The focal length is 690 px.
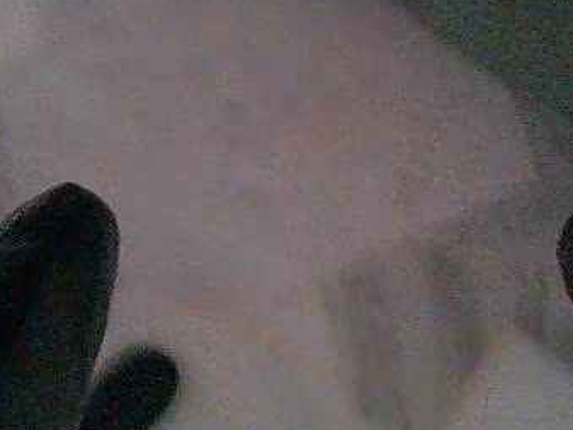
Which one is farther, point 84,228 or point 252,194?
point 252,194

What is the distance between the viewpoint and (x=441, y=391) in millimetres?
663

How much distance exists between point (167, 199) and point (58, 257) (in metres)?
0.57

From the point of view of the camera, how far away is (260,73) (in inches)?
25.44

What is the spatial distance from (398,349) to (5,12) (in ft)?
1.57

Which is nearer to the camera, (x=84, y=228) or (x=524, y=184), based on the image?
(x=84, y=228)

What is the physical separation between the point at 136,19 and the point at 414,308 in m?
0.38

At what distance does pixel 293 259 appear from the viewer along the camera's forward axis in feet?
2.13

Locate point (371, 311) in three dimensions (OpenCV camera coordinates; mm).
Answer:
(80, 90, 657)

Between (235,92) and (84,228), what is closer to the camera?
(84,228)

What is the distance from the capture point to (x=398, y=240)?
0.66m

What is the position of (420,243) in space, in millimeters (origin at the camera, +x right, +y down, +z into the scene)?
(128, 27, 661)

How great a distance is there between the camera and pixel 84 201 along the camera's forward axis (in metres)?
0.09

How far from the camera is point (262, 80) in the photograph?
646 mm

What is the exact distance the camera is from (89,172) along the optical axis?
0.64 meters

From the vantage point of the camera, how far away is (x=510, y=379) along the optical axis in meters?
0.67

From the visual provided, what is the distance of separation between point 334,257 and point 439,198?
0.382 ft

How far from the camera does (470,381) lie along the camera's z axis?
66.5 centimetres

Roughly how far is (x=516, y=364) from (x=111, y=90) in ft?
1.51

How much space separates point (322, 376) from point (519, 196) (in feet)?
0.85

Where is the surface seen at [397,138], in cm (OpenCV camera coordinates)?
(10.6, -7.4, 65.8)
